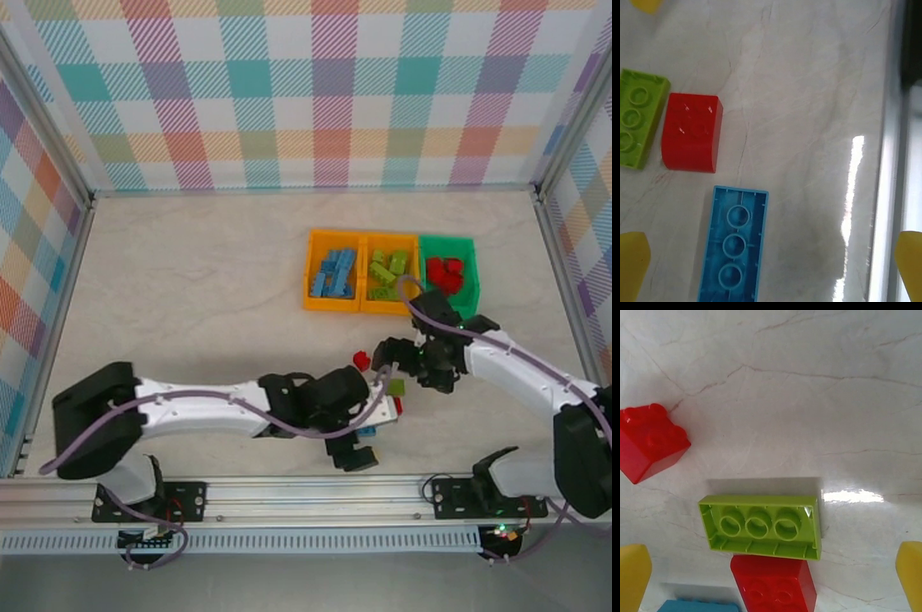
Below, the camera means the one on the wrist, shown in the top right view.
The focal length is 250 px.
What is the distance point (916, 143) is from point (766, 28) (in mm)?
139

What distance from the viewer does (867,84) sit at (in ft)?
0.594

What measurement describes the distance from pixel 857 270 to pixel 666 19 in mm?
226

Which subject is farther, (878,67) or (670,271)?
(878,67)

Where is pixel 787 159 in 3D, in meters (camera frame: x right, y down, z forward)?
(0.011, 0.006, 0.168)

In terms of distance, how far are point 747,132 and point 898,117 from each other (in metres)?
0.108

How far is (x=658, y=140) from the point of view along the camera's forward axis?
16.9 cm

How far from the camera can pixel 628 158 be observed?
158mm

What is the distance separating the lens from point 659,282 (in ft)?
0.495

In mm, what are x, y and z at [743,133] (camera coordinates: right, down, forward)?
(-19, -12, 172)

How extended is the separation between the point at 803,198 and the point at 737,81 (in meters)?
0.095

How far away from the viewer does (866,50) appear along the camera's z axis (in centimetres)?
18.7

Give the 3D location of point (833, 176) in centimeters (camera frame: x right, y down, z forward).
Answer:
(4.2, 1.7, 16.6)

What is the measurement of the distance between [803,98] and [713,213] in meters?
0.100

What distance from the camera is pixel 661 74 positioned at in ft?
0.590

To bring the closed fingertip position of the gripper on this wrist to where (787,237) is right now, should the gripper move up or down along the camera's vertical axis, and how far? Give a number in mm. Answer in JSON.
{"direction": "down", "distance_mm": 20}

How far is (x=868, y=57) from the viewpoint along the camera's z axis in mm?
186

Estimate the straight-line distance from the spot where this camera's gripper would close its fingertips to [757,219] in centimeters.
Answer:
4.8

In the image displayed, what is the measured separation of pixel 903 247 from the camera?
88mm

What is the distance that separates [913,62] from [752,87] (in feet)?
0.383

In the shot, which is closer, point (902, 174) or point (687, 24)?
point (902, 174)

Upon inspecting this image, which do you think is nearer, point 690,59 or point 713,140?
point 713,140

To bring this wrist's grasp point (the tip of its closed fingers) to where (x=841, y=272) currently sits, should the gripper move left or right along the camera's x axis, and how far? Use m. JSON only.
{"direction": "right", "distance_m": 0.044}

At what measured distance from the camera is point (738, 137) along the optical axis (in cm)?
17.1

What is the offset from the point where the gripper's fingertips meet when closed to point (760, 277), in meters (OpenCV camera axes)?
(-0.007, 0.043, 0.060)
